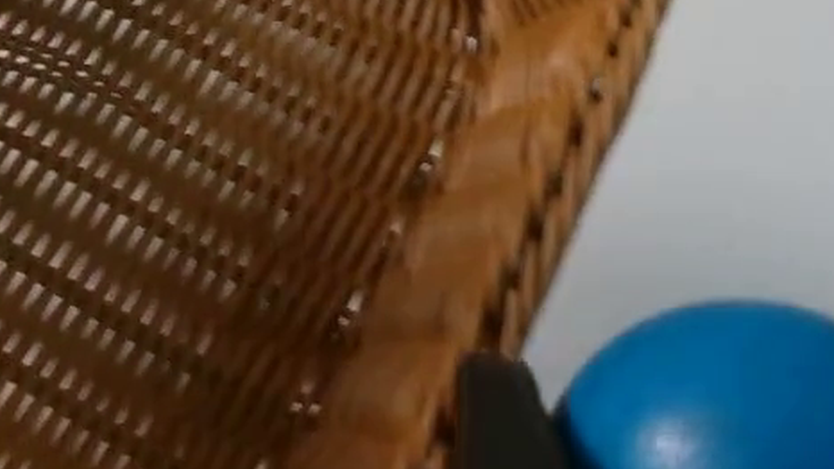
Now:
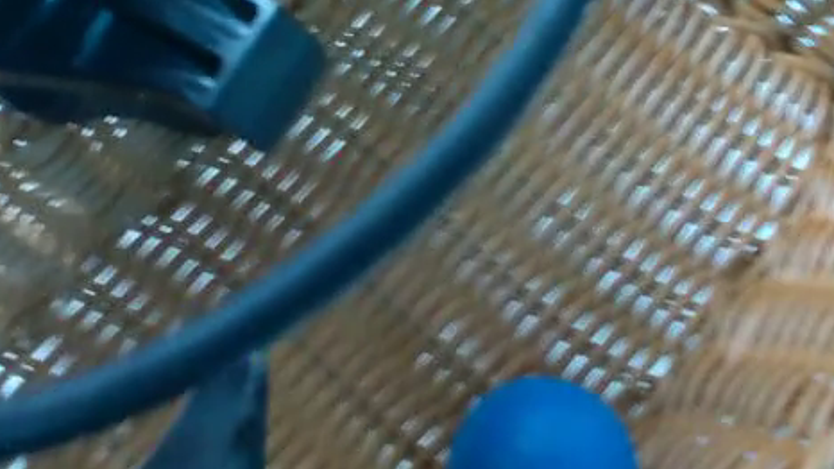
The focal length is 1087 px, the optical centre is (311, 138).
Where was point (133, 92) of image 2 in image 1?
moved
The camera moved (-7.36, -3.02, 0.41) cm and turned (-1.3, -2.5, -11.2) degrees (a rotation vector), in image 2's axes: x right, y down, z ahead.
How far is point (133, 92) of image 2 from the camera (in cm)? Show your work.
Match in image 1: it moved, so can't triangulate
Depth by eye: about 19.3 cm
